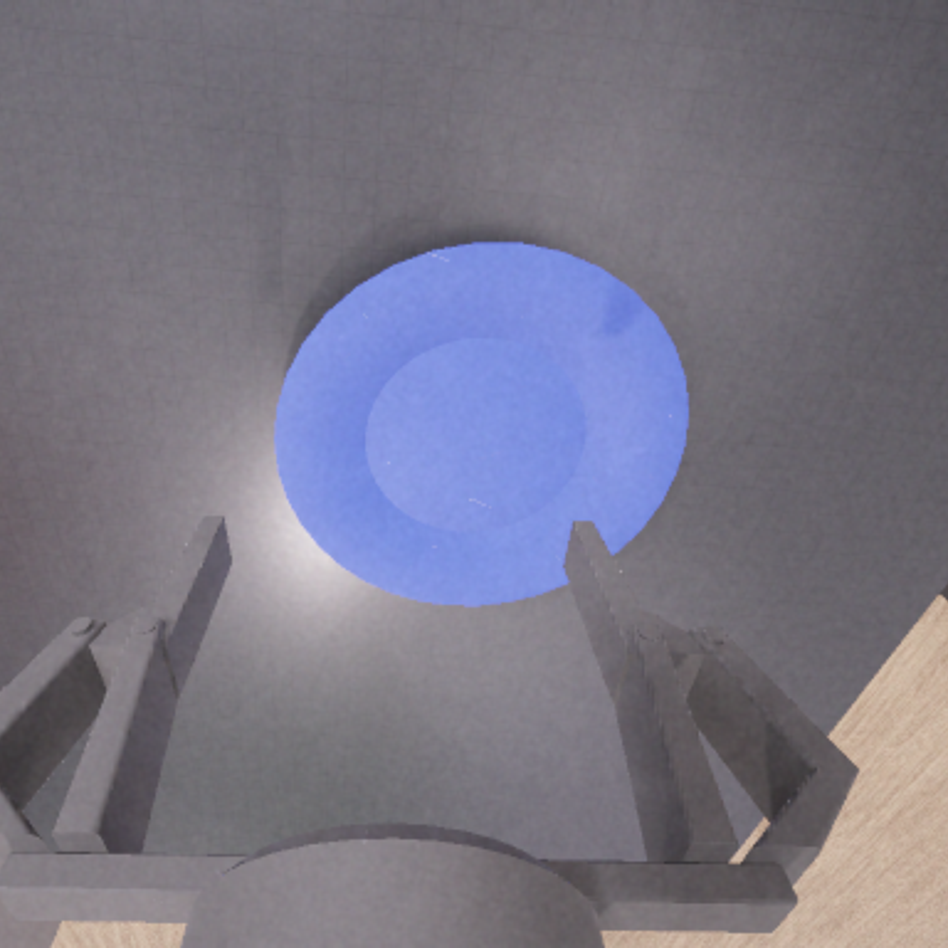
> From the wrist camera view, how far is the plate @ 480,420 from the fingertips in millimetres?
approximately 79 millimeters
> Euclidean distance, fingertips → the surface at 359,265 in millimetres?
approximately 101 millimeters
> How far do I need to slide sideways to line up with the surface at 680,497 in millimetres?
right: 127 millimeters
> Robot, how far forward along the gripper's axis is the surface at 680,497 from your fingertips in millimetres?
approximately 75 millimeters
